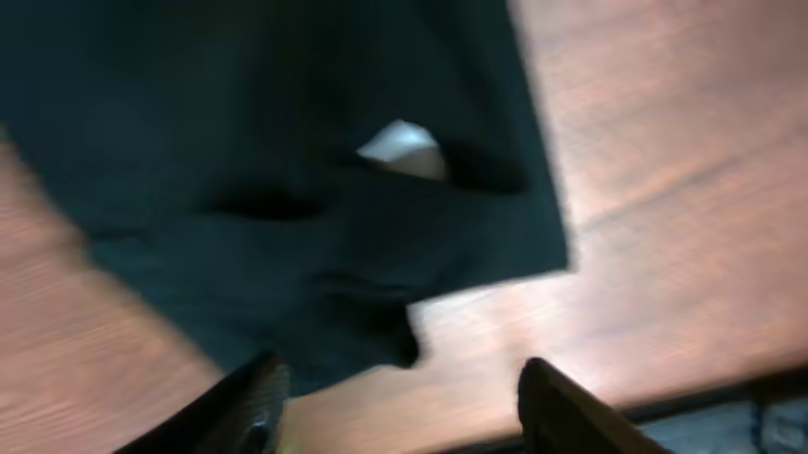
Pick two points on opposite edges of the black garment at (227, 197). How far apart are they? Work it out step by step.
Physical size: about 27.0 cm
Endpoints: (51, 197), (554, 197)
Size in pixels = 554 - 51 = 503 px
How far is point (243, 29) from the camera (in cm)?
17.7
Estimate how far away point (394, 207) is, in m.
0.216
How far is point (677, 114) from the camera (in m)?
0.203
